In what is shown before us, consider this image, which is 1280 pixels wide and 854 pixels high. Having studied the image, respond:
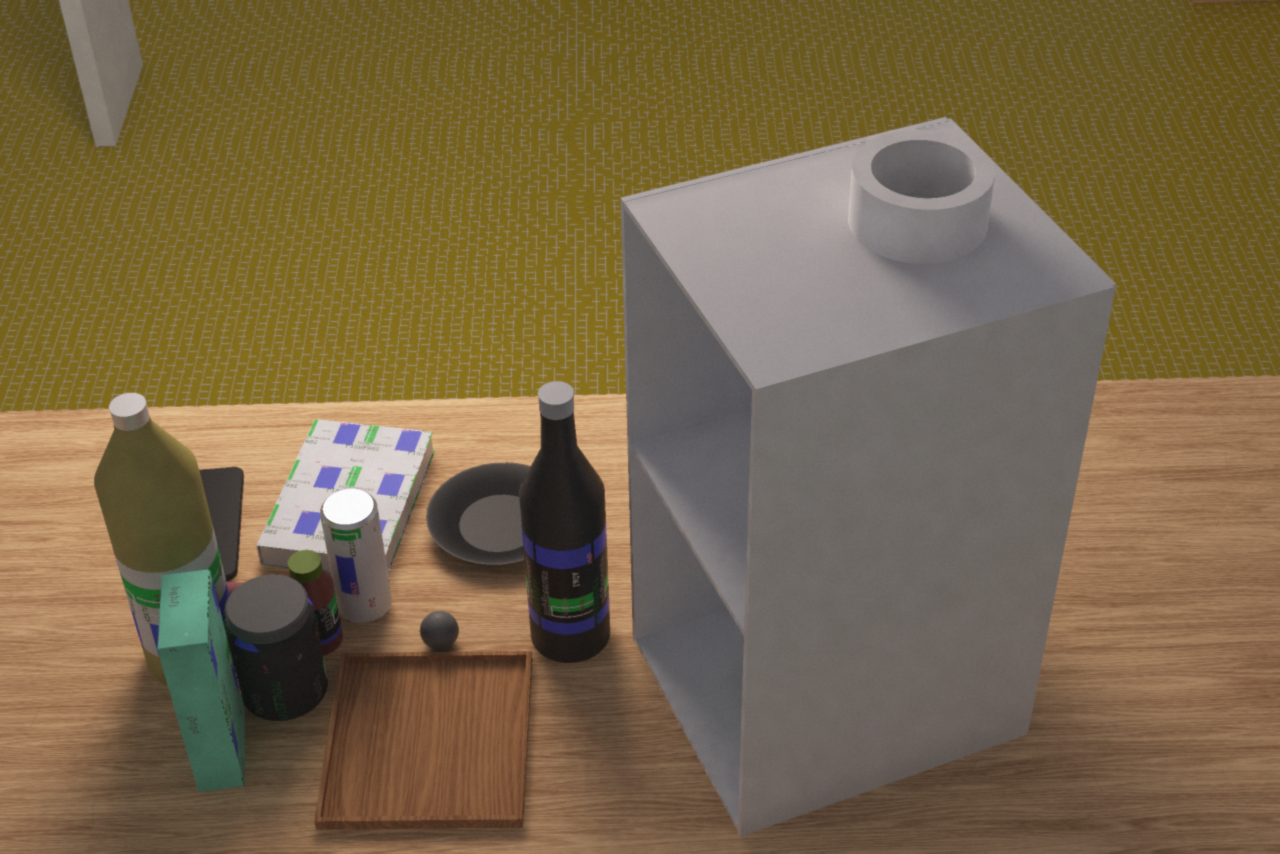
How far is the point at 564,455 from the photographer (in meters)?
1.577

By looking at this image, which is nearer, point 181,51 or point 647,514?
point 647,514

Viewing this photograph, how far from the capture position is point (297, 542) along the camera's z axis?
5.932 feet

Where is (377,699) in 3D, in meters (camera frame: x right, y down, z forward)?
(-0.241, 0.250, 1.689)

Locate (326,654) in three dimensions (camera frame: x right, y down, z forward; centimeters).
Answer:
(-29.5, 21.4, 173.5)

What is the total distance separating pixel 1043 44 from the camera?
3.979 m

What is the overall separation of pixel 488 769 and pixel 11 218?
232.0 cm

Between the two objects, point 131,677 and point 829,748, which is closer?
point 829,748

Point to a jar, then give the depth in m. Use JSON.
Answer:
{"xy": [275, 647], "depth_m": 1.607}

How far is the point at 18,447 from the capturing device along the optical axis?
1.958 metres

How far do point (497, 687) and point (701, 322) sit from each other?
1.366 feet

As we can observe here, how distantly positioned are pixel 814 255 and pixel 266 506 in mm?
769

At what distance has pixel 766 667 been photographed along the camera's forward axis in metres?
1.438

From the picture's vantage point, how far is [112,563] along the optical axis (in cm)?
182.8

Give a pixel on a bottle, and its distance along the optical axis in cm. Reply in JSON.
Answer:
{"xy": [564, 538], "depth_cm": 161.2}

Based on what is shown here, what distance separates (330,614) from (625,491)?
346 millimetres

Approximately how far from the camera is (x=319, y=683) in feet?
5.487

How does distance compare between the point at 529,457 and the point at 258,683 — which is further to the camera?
the point at 529,457

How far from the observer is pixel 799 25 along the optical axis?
4.056 metres
